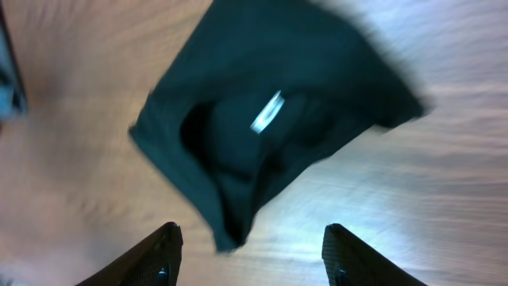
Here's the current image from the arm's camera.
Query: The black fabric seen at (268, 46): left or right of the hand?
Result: My answer: right.
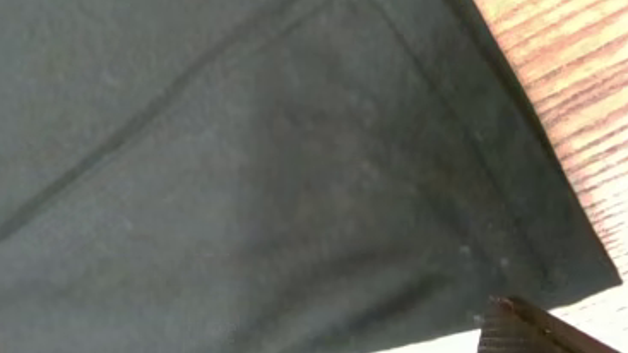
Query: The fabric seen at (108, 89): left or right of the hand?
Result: My answer: left.
